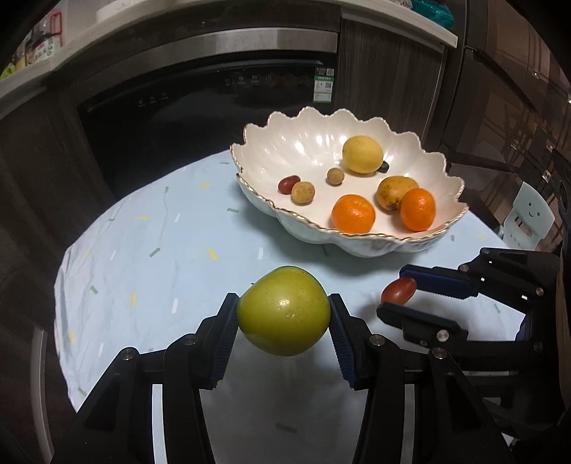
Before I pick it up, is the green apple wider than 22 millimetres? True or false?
True.
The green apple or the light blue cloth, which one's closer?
The green apple.
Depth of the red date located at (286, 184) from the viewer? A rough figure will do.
252 millimetres.
